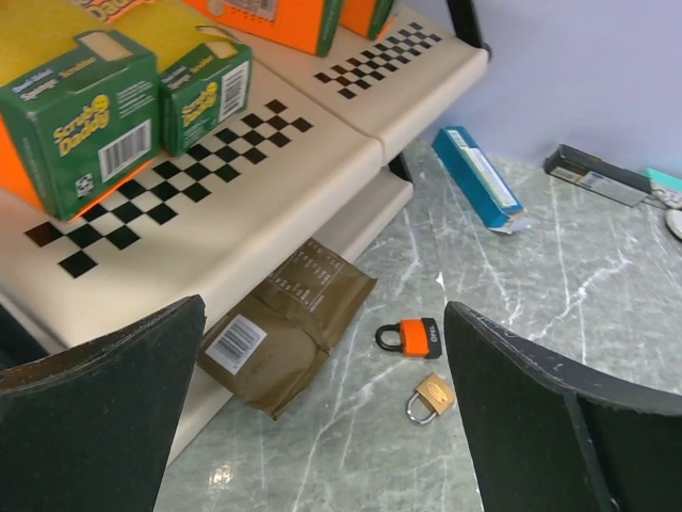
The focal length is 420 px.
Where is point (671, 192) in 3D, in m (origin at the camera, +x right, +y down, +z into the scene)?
(0.622, -0.124, 0.772)

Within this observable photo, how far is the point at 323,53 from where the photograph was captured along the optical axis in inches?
13.84

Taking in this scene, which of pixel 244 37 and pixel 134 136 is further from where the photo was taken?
pixel 244 37

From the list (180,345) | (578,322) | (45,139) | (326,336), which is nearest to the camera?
(180,345)

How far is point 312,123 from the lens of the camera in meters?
0.301

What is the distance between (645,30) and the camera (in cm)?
57.9

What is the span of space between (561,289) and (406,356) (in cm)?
28.4

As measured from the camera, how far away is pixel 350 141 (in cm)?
29.7

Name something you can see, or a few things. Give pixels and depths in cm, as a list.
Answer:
- blue box (477,176): 63.8 cm
- small brass padlock (432,396): 44.1 cm
- marbled tabletop (575,277): 62.4 cm
- checkered shelf (266,149): 27.4 cm
- orange padlock (413,337): 46.6 cm
- brown packet (282,337): 39.0 cm

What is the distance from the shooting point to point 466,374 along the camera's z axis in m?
0.122

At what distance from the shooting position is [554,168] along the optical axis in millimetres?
750

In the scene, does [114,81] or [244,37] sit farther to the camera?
[244,37]

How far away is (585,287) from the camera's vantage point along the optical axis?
0.618 m

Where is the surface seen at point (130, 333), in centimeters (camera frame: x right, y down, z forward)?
(-5.3, 1.9, 10.6)

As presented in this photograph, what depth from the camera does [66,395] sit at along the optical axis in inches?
2.97

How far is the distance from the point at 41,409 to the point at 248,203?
183 mm

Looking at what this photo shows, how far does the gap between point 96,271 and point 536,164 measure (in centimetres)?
77.2

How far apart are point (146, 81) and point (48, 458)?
0.607 ft
